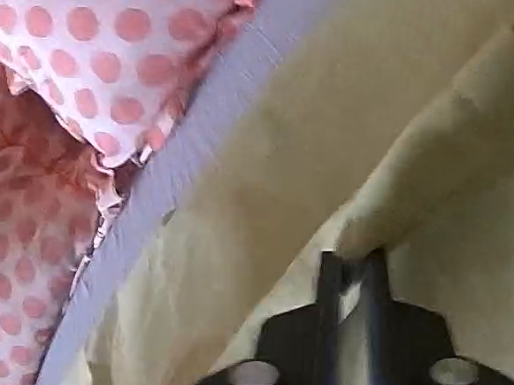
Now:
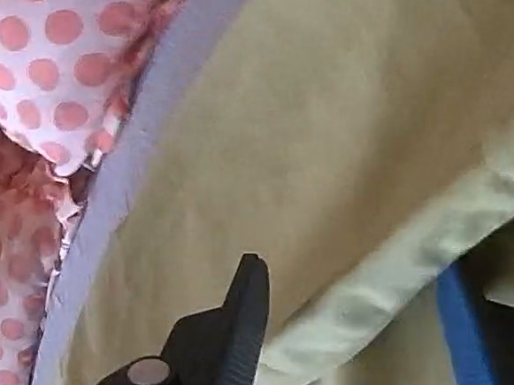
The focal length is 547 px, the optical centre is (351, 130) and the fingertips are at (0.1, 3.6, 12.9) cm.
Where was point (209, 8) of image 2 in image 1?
[276, 26]
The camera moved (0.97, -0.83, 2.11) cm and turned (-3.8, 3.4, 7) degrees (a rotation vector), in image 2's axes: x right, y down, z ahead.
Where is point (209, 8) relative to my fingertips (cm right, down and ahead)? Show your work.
Same point in image 1: (276, 26)
Lens distortion: too large to triangulate
Depth ≈ 32.6 cm
Right of the camera ≈ -8.8 cm
Down from the camera ≈ -7.6 cm
Offset = (right, down, depth) − fingertips = (-8.8, -7.6, 32.6) − (0.1, 3.6, 12.9) = (-8.9, -11.2, 19.7) cm
Between the fingers? no
